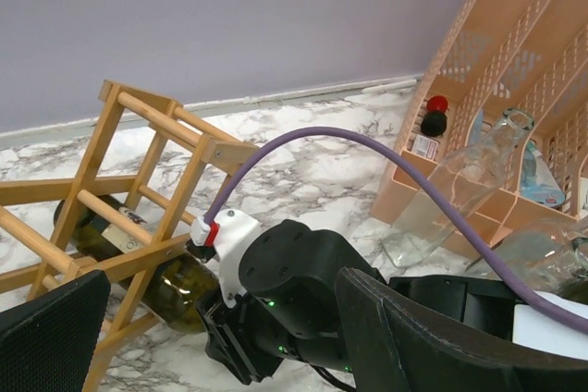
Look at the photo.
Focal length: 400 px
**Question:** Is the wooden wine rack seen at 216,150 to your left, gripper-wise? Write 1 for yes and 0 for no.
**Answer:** 1

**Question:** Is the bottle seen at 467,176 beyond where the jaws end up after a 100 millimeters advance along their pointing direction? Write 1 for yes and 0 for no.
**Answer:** 1

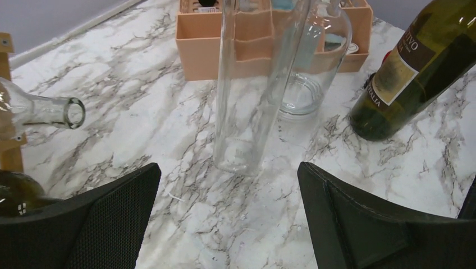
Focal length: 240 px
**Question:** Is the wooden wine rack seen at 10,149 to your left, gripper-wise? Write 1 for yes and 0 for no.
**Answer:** 1

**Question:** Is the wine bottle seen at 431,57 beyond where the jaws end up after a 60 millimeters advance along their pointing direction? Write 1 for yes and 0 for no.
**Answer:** 1

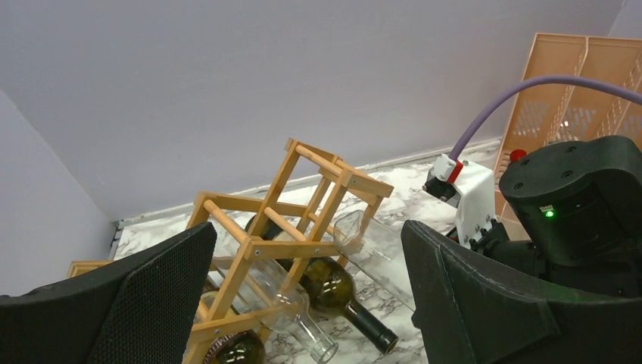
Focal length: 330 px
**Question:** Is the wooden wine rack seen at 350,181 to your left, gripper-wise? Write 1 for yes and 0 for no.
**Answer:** 0

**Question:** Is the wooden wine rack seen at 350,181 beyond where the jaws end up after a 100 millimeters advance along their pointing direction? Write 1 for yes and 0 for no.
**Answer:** 1

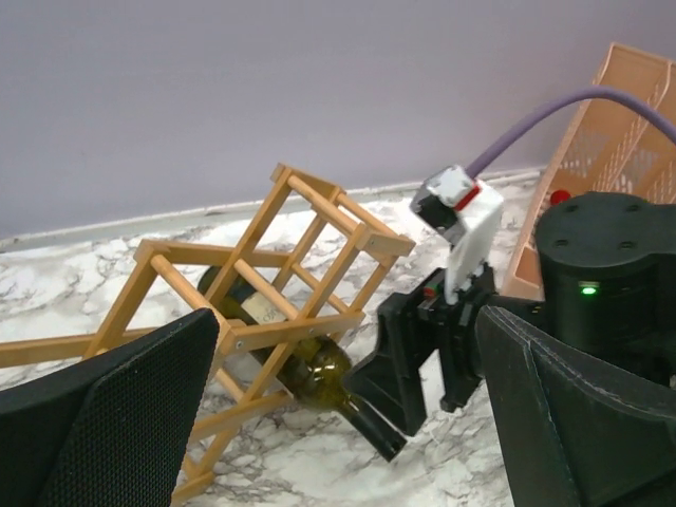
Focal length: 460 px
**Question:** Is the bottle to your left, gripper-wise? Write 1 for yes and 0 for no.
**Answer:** 1

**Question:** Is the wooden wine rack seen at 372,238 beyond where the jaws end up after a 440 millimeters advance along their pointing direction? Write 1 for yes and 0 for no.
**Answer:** 0

